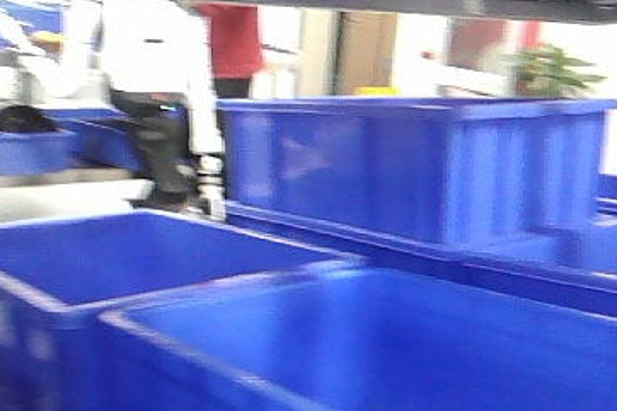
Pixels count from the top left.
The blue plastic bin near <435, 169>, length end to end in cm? About 49.4 cm.
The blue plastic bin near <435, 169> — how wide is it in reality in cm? About 15.4 cm.
